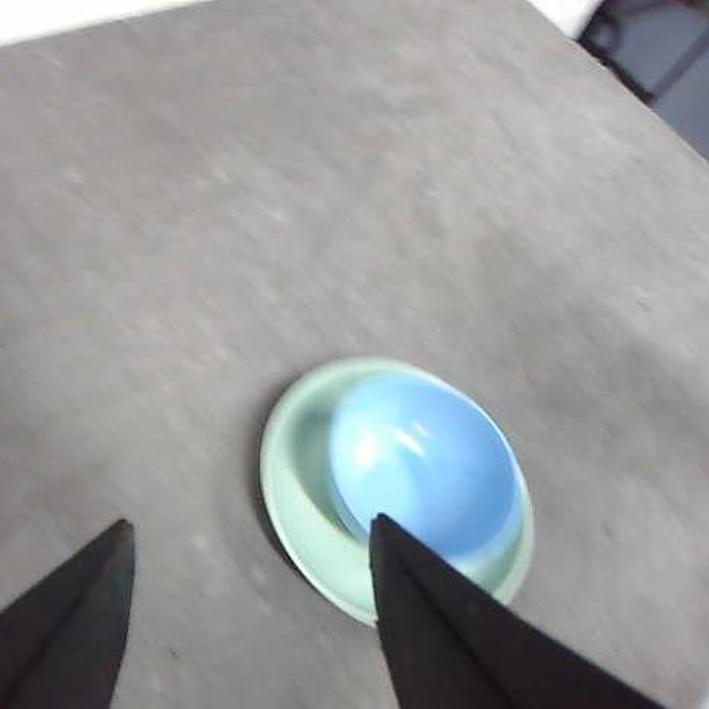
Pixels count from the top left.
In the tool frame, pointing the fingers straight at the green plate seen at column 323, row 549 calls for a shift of 0.046 meters to the right and 0.208 meters down.
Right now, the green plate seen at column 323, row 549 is 0.364 meters from the gripper tips.
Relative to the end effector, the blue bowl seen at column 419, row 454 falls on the right.
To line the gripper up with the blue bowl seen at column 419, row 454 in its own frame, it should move 0.121 meters to the right and 0.170 meters down.
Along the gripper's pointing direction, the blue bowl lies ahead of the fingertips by 0.360 meters.
